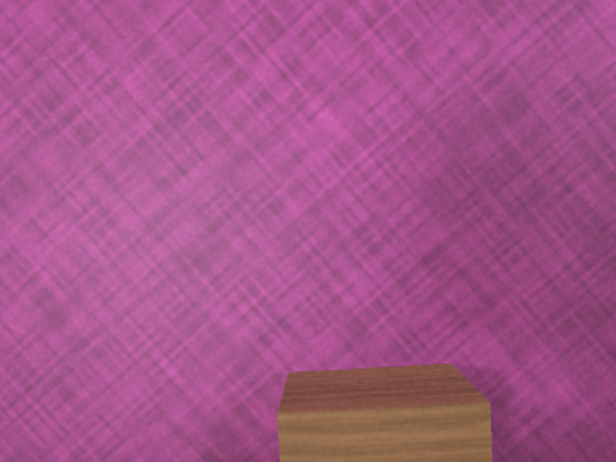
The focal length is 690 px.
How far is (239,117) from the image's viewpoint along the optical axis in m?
0.155

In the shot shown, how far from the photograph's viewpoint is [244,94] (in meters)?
0.155

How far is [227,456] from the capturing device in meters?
0.154

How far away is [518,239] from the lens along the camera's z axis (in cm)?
15.3

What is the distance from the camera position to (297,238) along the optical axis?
154mm

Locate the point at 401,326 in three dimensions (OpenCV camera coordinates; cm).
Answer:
(2.1, 2.2, 15.3)

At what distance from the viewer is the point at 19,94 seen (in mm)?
156

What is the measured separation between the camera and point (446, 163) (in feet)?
0.504

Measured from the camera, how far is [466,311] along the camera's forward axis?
153mm

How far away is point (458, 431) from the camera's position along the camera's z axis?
11.6cm

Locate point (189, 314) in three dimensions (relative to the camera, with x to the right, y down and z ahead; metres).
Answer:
(-0.027, 0.019, 0.155)
